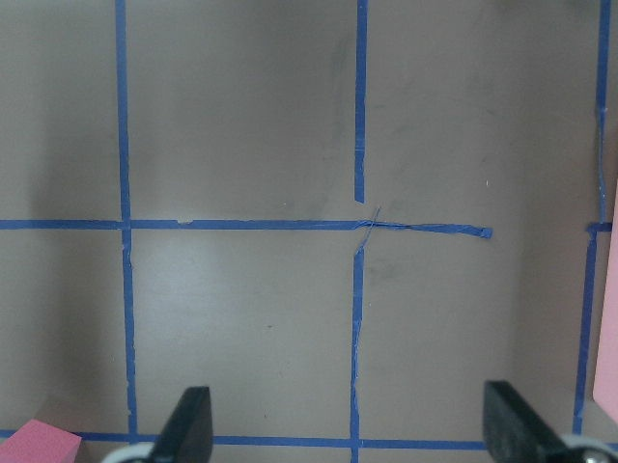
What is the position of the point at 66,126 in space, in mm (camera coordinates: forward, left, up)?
(457, 250, 109)

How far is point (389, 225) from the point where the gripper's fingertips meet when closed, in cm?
31.2

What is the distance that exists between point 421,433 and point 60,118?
50.3 centimetres

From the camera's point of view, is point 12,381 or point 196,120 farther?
point 12,381

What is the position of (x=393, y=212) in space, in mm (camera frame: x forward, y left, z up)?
(456, -85, 21)

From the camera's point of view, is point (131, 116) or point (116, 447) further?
point (116, 447)

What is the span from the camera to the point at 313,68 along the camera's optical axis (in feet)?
1.450

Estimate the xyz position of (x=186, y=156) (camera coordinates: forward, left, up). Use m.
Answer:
(0.457, 0.126, 0.078)

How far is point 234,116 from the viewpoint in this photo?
0.450 meters

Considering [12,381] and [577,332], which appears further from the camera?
[12,381]

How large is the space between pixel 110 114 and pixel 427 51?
0.322m

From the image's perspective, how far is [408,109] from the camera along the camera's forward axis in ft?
1.454

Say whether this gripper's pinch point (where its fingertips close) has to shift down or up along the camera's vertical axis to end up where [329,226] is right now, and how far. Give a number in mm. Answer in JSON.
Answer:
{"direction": "up", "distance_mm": 65}

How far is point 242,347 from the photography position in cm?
47.8

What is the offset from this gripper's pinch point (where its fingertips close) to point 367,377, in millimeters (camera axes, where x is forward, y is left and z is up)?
(317, -49, -96)

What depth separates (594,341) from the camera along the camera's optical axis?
462 mm

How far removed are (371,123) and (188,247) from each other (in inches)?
8.88

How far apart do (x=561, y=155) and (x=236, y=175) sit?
32.5 centimetres

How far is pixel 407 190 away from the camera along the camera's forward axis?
1.485 feet

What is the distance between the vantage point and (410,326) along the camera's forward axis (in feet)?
1.538

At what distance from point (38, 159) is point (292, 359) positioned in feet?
1.105

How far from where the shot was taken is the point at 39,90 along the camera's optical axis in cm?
45.4

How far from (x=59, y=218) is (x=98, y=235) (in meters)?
0.045

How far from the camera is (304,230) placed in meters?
0.461

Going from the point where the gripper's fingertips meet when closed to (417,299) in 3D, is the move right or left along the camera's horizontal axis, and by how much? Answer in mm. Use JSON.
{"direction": "right", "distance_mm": 99}
